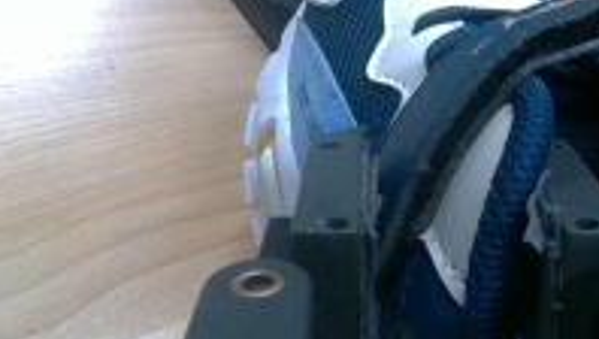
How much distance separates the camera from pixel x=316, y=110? The camera is 6.0 inches from pixel x=316, y=110.
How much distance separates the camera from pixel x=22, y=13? The camera is 11.0 inches from pixel x=22, y=13.
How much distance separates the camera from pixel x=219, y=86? The camera is 11.0 inches from pixel x=219, y=86.
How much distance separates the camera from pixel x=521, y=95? The camera is 3.7 inches from pixel x=521, y=95.
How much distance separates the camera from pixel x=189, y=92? The camera is 10.8 inches from pixel x=189, y=92.
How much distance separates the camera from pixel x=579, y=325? The camera is 3.0 inches from pixel x=579, y=325.
